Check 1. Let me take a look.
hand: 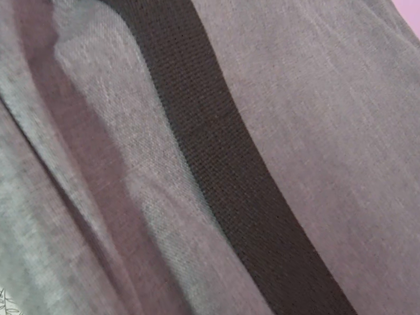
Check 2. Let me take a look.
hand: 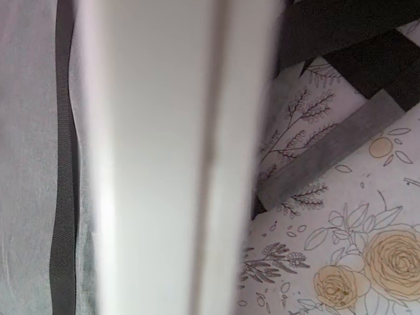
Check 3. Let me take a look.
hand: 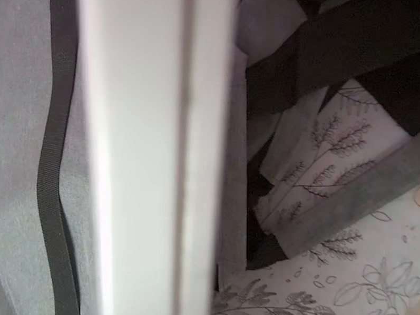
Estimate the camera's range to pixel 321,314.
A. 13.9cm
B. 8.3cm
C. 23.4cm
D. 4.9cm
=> C
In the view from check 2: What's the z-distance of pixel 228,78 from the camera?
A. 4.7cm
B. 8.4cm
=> A
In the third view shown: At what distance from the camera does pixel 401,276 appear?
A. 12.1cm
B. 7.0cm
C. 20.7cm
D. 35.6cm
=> C
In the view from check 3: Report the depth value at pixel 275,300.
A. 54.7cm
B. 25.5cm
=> B
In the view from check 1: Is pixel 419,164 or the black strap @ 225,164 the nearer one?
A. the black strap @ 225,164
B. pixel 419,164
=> A
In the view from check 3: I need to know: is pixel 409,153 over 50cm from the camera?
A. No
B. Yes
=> A
